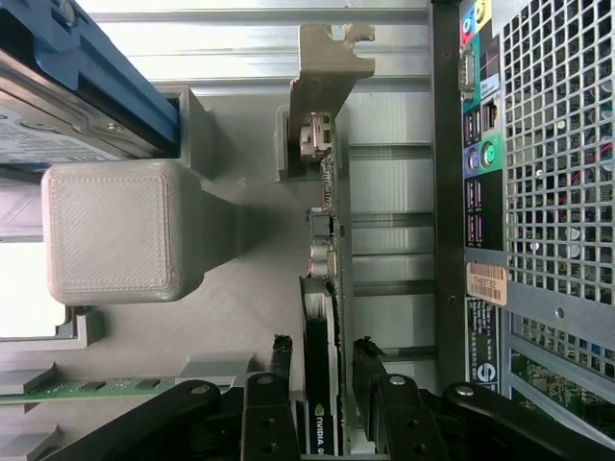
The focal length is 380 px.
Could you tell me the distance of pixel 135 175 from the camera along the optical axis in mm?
72

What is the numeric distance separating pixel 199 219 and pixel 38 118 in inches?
2.84

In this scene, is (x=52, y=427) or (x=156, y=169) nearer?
(x=156, y=169)

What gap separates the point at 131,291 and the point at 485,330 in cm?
19.1

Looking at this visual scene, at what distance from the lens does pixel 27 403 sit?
18.7 cm

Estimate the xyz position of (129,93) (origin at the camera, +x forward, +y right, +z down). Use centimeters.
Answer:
(12.5, -5.9, -4.7)

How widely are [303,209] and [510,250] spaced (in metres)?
0.107

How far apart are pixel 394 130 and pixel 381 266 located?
0.080 meters

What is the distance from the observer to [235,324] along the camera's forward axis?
0.706 feet

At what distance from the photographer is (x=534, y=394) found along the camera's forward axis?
17.6 centimetres

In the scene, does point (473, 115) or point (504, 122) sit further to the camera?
point (473, 115)

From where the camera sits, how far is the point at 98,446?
0.075 metres

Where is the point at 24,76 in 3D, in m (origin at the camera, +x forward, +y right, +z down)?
(0.086, -0.065, -0.036)

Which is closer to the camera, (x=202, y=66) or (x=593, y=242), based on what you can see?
(x=593, y=242)

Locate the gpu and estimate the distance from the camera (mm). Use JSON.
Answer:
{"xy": [321, 240], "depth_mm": 145}

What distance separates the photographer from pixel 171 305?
8.37 inches

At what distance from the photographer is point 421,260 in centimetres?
22.3

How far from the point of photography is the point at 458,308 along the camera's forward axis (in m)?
0.205
